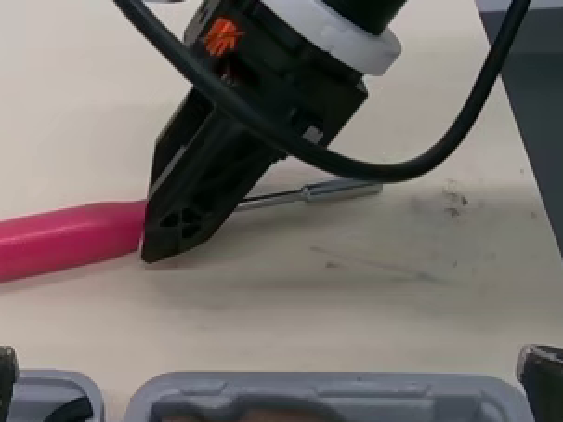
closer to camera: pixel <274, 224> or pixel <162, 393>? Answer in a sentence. Pixel <162, 393> is nearer.
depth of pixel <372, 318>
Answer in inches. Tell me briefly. About 10.6 inches from the camera.
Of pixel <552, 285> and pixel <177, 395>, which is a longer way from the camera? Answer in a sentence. Pixel <552, 285> lies farther out.
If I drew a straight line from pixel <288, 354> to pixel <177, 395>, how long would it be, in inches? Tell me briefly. Best guess: 2.0 inches.
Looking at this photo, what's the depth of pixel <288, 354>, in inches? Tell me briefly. Close to 10.1 inches.
